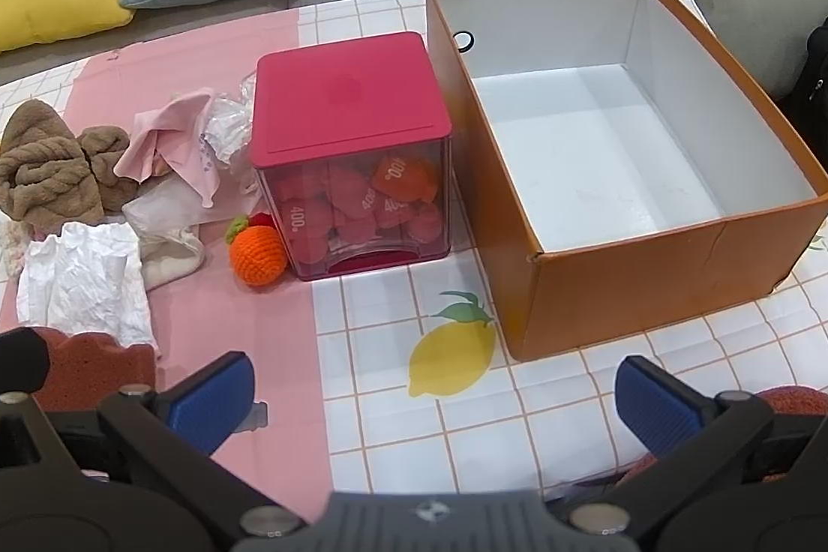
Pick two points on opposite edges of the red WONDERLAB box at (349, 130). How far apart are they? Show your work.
Actual size: about 16.3 cm
Opposite edges: (335, 43), (372, 269)
Size in pixels = sqrt((372 - 335)^2 + (269 - 43)^2) = 229 px
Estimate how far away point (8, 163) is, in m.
0.35
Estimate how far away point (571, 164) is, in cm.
46.7
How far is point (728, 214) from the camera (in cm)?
42.3
